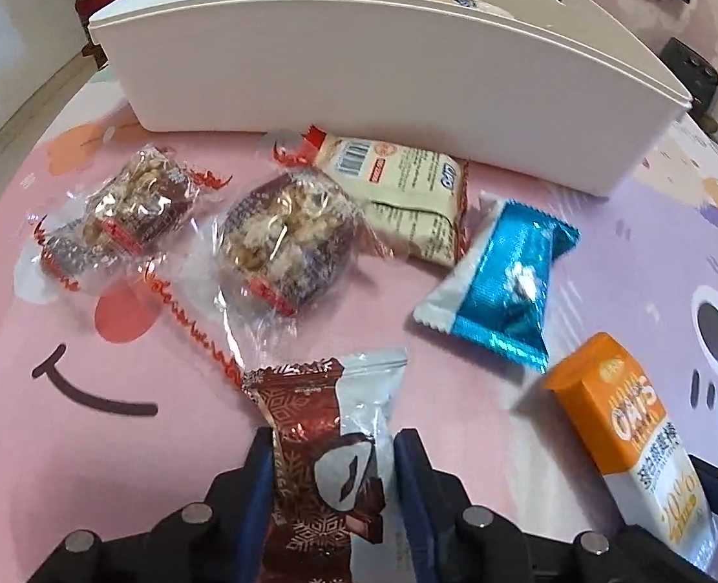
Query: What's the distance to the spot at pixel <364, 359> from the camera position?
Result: 11.9 centimeters
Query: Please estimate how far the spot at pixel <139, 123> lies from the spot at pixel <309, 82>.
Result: 12.9 centimeters
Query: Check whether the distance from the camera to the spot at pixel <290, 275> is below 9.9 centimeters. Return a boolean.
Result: False
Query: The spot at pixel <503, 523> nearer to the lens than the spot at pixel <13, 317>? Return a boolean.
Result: True
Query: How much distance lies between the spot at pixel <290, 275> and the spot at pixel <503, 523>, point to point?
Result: 9.8 centimeters
